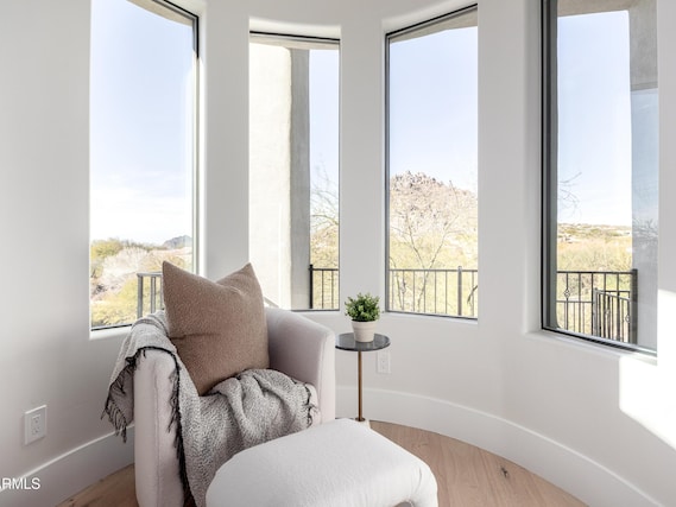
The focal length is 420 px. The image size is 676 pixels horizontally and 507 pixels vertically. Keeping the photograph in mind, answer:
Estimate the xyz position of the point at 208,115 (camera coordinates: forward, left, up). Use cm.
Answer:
(244, 75, 80)

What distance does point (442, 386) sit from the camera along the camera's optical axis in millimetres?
2434

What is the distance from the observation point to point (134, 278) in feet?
7.38

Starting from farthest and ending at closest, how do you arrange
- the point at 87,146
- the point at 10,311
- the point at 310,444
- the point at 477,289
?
the point at 477,289, the point at 87,146, the point at 10,311, the point at 310,444

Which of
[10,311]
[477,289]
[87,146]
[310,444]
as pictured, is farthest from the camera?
[477,289]

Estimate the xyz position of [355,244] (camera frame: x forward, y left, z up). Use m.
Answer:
(2.63, -0.11, 0.06)

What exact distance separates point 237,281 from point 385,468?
3.47 feet

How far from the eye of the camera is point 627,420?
5.34 ft

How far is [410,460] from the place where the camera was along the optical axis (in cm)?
126

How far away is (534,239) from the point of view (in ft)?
6.94

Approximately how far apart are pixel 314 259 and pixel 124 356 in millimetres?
1419

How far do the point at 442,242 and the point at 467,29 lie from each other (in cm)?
125

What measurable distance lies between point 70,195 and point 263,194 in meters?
1.14

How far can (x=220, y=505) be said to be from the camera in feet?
3.71

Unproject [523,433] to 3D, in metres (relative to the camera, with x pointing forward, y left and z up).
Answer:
(2.07, -0.90, -0.88)

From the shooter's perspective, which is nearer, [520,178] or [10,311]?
[10,311]

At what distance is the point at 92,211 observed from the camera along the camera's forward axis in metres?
2.06

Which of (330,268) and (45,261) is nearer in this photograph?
(45,261)

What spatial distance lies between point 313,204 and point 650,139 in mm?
1785

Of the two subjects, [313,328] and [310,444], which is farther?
[313,328]

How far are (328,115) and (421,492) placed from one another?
223 cm

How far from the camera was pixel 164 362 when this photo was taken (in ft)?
4.66

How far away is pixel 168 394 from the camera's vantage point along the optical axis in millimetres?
1412
